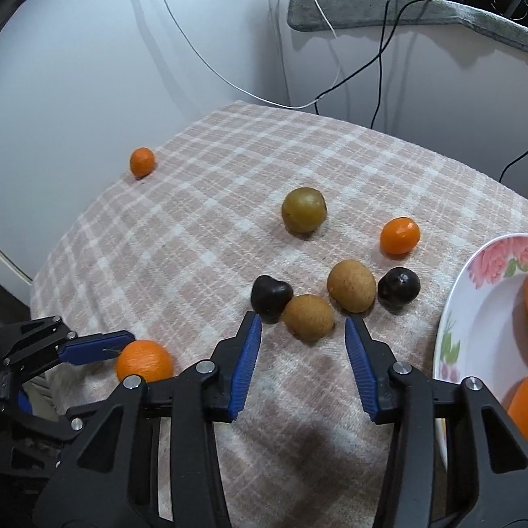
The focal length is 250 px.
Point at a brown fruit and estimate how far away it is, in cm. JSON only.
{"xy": [308, 317], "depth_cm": 12.7}
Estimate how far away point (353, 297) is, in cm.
13.2
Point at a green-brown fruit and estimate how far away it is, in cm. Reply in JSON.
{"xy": [303, 210], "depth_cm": 16.5}
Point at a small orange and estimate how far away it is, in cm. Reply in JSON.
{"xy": [400, 235], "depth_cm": 15.1}
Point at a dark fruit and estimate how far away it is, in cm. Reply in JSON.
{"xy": [270, 296], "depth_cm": 13.8}
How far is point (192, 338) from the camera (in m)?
0.14
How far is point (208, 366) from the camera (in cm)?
7.4
